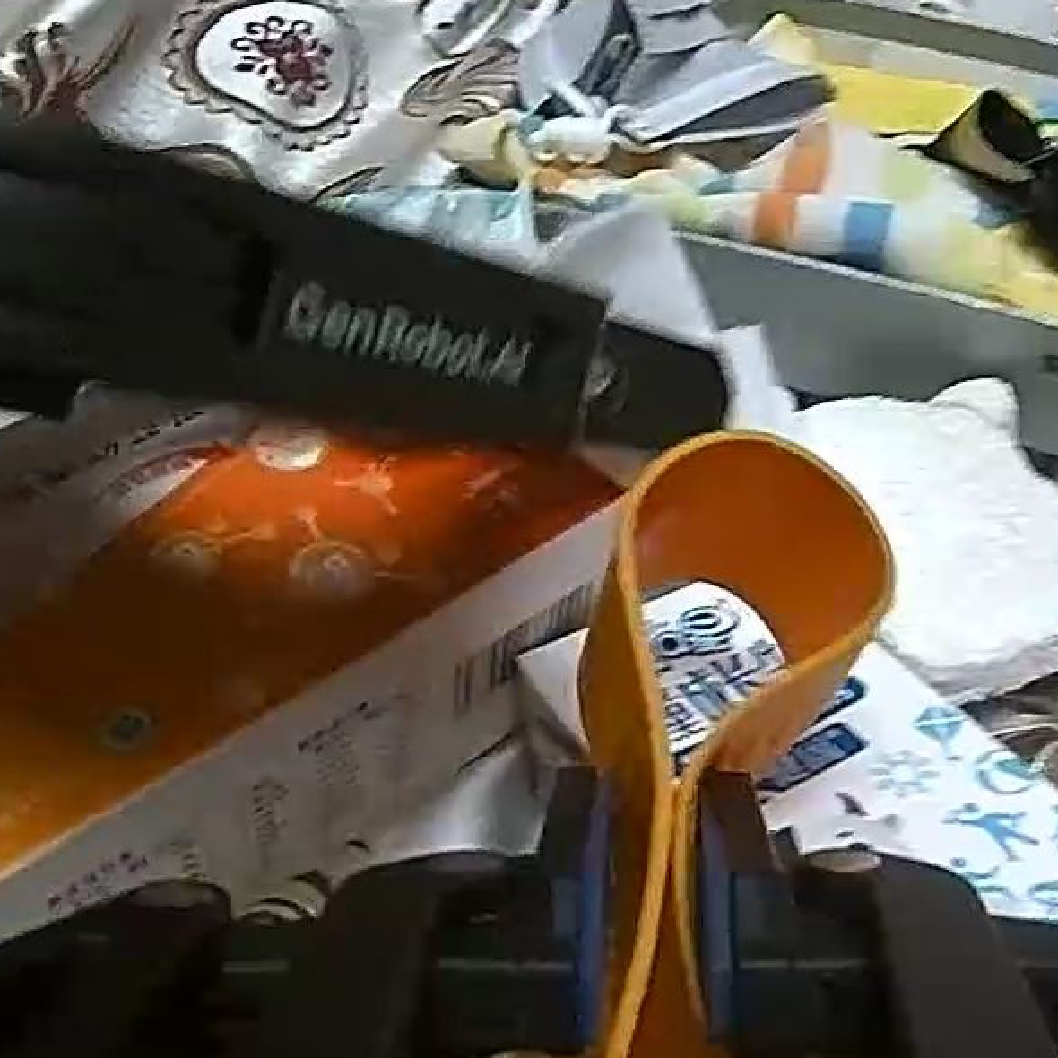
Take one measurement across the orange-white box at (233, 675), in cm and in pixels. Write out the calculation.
Physical size ≈ 5.6 cm
Edge pixels: (120, 531), (359, 836)
Apparent size = √((359 - 120)² + (836 - 531)²) = 387 px
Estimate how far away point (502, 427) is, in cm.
12.8
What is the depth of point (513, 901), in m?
0.094
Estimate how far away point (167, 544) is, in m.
0.184
